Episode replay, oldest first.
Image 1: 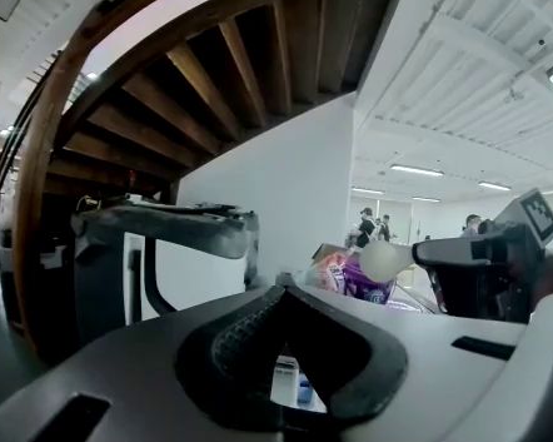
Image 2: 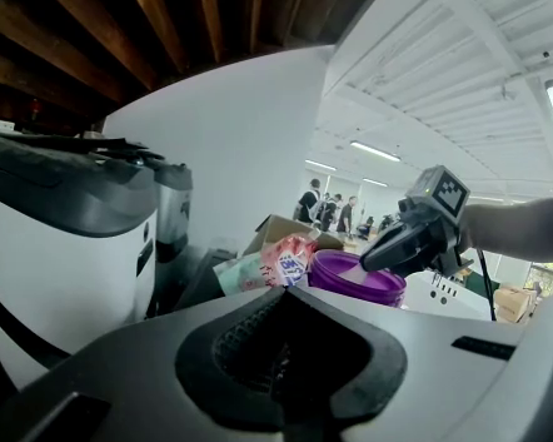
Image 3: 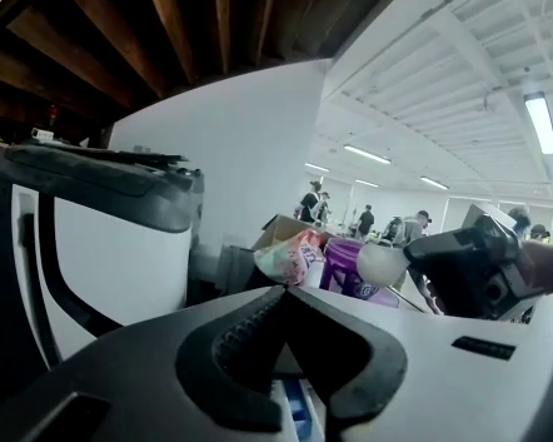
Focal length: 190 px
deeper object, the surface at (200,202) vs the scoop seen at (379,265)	the surface at (200,202)
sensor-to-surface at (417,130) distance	241.9 centimeters
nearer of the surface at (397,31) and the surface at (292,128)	the surface at (397,31)
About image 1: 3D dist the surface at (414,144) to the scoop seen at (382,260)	340.9 centimeters
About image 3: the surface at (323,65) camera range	142.0 centimeters
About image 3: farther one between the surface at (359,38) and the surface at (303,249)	the surface at (359,38)
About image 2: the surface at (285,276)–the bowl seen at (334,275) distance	17.4 centimeters
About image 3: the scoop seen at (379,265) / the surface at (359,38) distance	166.6 centimeters
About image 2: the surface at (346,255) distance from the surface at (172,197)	88.6 centimeters
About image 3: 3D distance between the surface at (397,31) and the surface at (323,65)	79.3 centimeters
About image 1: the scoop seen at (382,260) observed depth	19.2 centimeters
